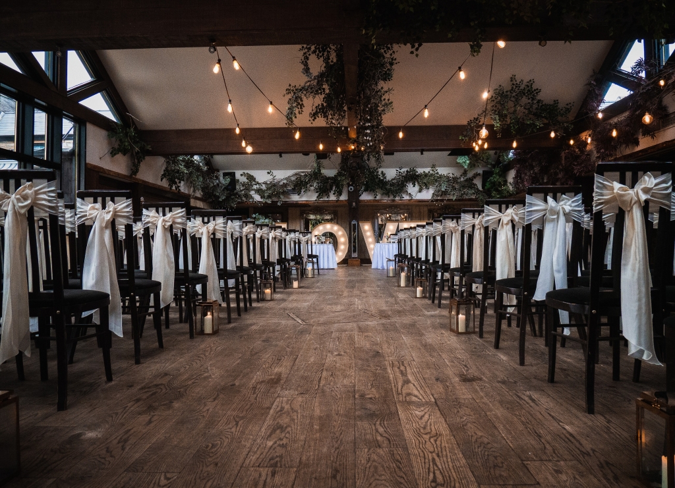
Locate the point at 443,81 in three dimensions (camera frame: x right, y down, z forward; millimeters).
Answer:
(2198, -3362, 9203)

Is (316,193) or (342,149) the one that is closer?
(342,149)

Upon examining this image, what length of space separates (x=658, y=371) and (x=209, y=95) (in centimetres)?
954

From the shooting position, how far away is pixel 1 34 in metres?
5.00

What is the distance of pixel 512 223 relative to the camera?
3.82 metres

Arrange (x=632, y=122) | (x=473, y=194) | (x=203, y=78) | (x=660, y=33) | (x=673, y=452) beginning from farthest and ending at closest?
1. (x=473, y=194)
2. (x=203, y=78)
3. (x=632, y=122)
4. (x=660, y=33)
5. (x=673, y=452)

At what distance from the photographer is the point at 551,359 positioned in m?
2.14

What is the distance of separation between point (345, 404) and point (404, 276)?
5.58m

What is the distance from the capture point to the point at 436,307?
4871 millimetres

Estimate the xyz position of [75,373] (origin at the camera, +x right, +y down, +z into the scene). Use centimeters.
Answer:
(-143, 70, 243)

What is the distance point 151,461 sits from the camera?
1396 millimetres

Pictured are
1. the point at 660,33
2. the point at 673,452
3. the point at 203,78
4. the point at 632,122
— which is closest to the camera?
the point at 673,452

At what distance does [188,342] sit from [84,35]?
3998 mm

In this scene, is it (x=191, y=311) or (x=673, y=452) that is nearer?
(x=673, y=452)

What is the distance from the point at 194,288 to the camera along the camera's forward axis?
400cm

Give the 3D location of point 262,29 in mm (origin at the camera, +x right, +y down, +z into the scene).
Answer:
(-845, -2418, 5031)

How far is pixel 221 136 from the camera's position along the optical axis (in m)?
10.8

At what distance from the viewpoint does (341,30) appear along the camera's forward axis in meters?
5.06

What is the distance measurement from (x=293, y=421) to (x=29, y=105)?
732 cm

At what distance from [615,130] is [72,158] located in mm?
9726

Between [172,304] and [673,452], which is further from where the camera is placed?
[172,304]

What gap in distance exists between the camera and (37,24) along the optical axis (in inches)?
196

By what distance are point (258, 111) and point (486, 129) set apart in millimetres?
5250
